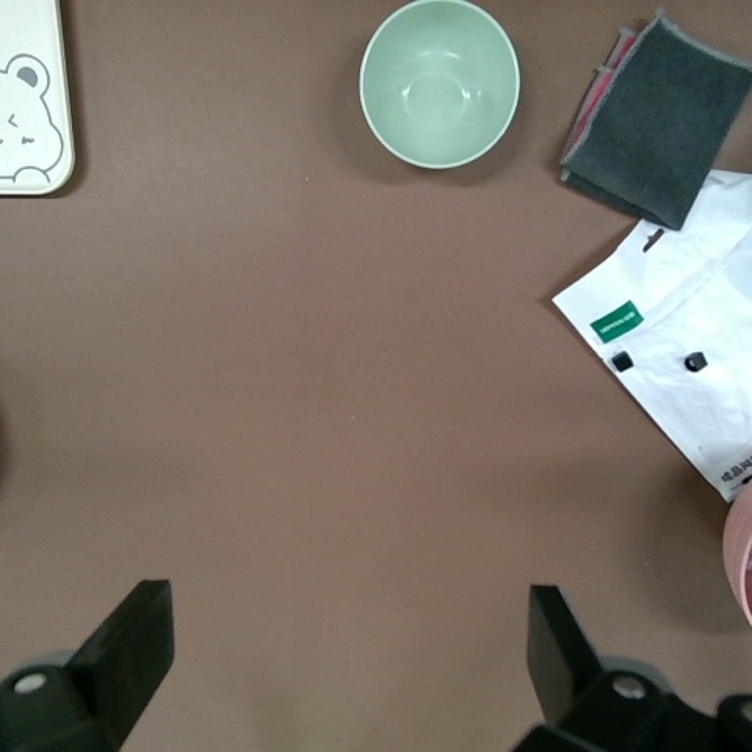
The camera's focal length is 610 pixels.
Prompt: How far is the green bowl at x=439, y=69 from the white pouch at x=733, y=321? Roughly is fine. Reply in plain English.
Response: A string stretched from the green bowl at x=439, y=69 to the white pouch at x=733, y=321 would measure 0.33 m.

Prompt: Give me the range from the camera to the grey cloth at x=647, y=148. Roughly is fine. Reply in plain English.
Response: The camera is separated from the grey cloth at x=647, y=148 by 0.49 m.

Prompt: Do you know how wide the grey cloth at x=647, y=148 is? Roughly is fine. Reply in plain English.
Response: The physical width of the grey cloth at x=647, y=148 comes out to 0.11 m.

